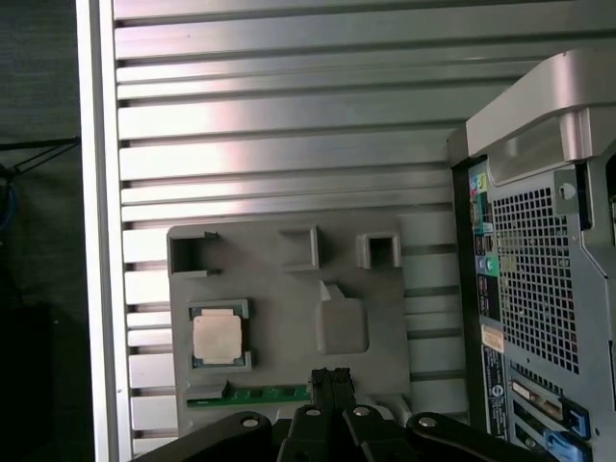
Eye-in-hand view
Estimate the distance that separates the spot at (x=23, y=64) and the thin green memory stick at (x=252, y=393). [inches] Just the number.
56.8

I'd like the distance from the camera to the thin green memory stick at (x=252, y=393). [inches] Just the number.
13.5

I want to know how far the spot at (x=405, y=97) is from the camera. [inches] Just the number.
14.4

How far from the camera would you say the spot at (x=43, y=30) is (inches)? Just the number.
49.0

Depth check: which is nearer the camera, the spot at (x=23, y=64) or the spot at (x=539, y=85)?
spot at (x=539, y=85)

